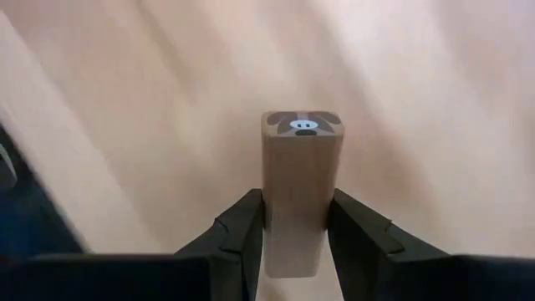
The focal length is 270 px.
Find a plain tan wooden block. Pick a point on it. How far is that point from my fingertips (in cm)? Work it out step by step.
Where the fingertips would meet: pixel (294, 197), depth ≈ 10.9 cm
Plain tan wooden block: pixel (302, 134), depth ≈ 7.6 cm
Forward = object depth − fingertip depth = 7.6 − 10.9 = -3.3 cm
Right of the fingertips ≈ -0.1 cm
Down from the fingertips ≈ -2.3 cm
Straight-line distance = √(forward² + right² + down²) = √((-3.3)² + (-0.1)² + (-2.3)²) = 4.0 cm
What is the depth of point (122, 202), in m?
0.157
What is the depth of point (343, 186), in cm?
14.1
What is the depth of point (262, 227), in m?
0.086
